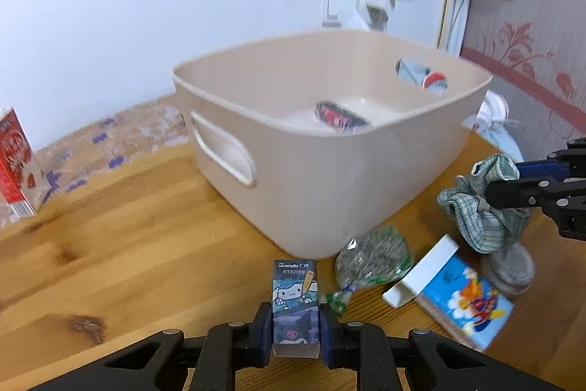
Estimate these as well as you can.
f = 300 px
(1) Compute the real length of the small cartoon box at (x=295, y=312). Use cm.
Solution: The maximum extent of the small cartoon box at (x=295, y=312) is roughly 4.5 centimetres.
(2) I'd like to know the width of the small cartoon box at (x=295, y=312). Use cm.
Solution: The small cartoon box at (x=295, y=312) is approximately 2.0 centimetres in width.
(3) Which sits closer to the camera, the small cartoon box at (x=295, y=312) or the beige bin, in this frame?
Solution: Of the beige bin and the small cartoon box at (x=295, y=312), the one nearer the lens is the small cartoon box.
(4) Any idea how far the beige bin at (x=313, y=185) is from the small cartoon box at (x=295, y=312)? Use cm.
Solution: A string stretched from the beige bin at (x=313, y=185) to the small cartoon box at (x=295, y=312) would measure 6.7 centimetres.
